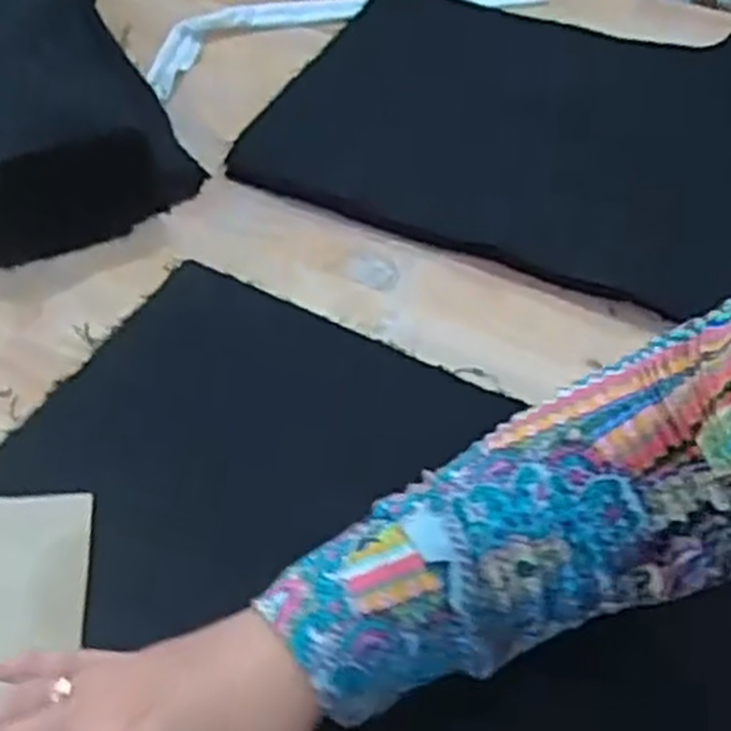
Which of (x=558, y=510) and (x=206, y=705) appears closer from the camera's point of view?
(x=206, y=705)

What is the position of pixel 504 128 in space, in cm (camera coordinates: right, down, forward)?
(12.7, -21.8, 85.6)

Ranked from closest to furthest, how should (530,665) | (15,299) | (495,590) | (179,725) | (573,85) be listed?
(179,725), (495,590), (530,665), (15,299), (573,85)

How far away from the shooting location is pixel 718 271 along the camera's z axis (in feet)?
3.287

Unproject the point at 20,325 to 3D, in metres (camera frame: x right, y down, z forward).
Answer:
(-0.220, -0.025, 0.587)

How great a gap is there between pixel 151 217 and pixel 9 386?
0.543ft

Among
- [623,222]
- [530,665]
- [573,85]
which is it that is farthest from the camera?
[623,222]

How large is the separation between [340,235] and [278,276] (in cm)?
6.1

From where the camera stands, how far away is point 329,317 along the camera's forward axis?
1.952 ft

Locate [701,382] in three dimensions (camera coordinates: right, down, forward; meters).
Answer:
(0.130, 0.006, 0.370)

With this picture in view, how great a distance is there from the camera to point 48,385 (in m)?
0.549

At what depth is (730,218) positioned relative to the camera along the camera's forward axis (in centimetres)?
97.2

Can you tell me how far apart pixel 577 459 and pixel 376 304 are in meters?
0.247

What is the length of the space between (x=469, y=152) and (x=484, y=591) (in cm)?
61.1

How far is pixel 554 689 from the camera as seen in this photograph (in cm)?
42.4

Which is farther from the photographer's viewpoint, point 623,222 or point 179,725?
point 623,222

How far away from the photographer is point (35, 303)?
1.965 feet

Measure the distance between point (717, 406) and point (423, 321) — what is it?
0.832 ft

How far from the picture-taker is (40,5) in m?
0.764

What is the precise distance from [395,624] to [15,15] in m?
0.639

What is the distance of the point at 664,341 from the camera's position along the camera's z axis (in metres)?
0.395

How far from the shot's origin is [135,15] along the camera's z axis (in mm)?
881

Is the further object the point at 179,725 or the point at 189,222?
the point at 189,222
